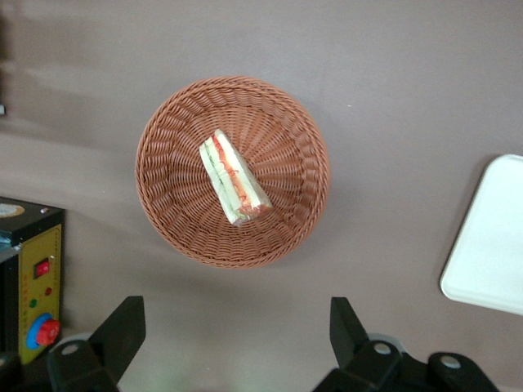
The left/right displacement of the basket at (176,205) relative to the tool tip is 13.3 cm left.
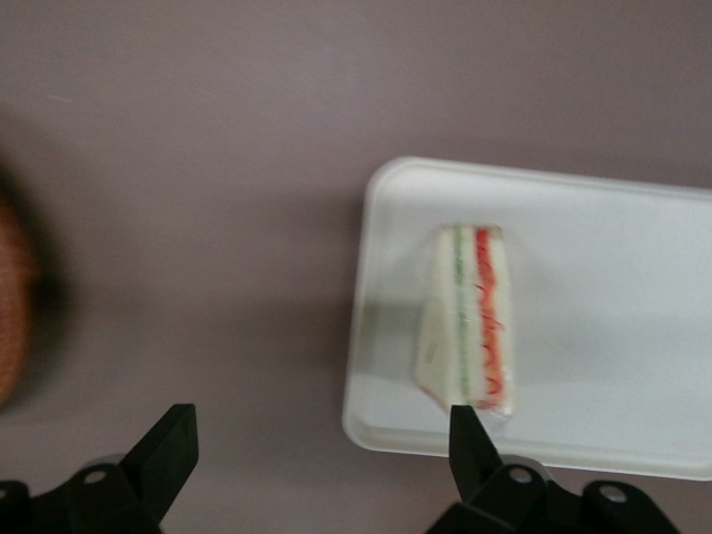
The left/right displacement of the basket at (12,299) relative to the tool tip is 24.2 cm left.
